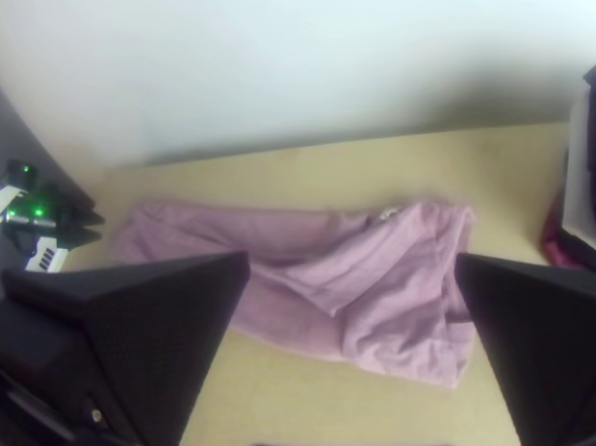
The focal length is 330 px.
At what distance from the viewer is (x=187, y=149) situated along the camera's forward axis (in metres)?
0.83

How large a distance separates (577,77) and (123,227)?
0.91 metres

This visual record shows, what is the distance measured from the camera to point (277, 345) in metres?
0.34

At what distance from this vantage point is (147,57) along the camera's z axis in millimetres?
595

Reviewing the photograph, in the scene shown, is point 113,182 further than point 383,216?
Yes

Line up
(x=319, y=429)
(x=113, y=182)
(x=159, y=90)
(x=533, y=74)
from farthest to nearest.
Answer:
(x=113, y=182), (x=159, y=90), (x=533, y=74), (x=319, y=429)

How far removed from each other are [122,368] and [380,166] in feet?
1.36

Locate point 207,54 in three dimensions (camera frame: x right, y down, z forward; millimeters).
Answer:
(-184, -310, 554)

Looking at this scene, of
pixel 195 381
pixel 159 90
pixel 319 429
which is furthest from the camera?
pixel 159 90

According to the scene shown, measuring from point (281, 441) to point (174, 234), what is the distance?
1.211 ft

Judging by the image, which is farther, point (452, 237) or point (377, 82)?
point (377, 82)

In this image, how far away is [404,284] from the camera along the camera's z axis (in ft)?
1.04

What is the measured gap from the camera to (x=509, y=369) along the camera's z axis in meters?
0.07

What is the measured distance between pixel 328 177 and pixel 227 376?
295 mm

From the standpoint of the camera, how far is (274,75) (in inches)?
21.98

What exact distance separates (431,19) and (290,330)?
1.487 ft

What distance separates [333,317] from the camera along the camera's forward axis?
316mm

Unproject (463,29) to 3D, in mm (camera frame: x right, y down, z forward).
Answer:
(235, -281, 376)

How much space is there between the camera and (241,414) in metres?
0.31

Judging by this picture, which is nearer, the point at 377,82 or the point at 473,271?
the point at 473,271

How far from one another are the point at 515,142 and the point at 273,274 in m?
0.34

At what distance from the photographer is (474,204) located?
0.33 meters

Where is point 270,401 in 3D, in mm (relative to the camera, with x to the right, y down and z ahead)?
(-36, 185, 307)
